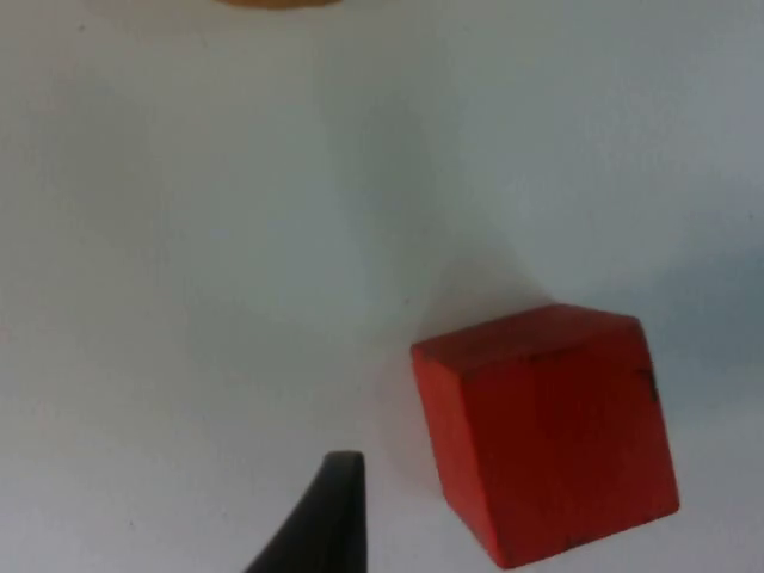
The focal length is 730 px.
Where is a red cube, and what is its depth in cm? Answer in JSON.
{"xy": [544, 429], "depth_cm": 17.3}
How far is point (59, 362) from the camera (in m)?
0.198
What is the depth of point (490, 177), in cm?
21.8
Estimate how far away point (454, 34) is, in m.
0.213
